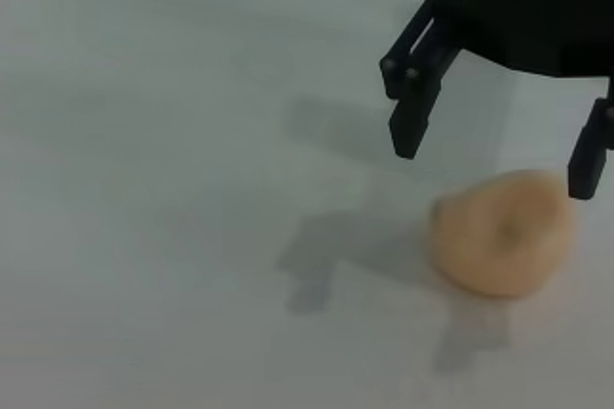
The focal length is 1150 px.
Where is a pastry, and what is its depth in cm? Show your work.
Pixel: (500, 234)
Edge pixels: (426, 234), (573, 234)
Span in the image = 573 - 426 = 147 px
Real span ~ 6.4 cm
Distance from the camera = focal length * real span / span in the image = 1150 * 6.4 / 147 = 50.1 cm
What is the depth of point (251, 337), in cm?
47.3
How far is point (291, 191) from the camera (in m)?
0.566
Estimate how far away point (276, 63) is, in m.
0.681
